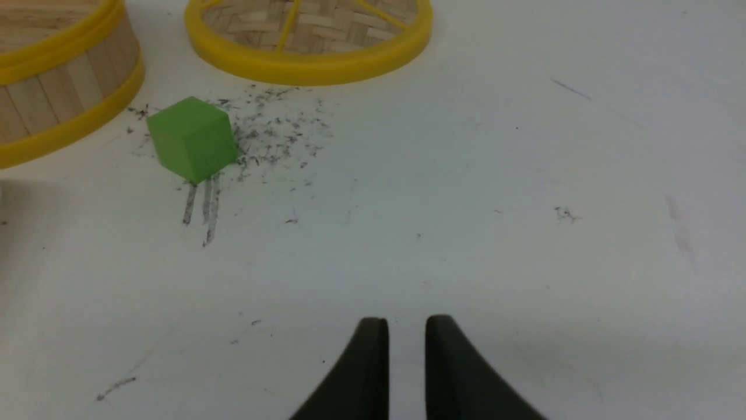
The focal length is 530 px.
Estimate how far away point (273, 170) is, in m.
0.296
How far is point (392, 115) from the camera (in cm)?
33.6
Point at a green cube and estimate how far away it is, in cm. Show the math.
Pixel: (190, 139)
Edges: (176, 103), (212, 176)
Size in the image = √((212 - 176)² + (176 - 103)²) = 81 px
Physical size ≈ 4.3 cm
Distance from the camera = focal length · physical size / size in the image = 530 · 4.3 / 81 = 28.1 cm
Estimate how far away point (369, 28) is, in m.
0.385
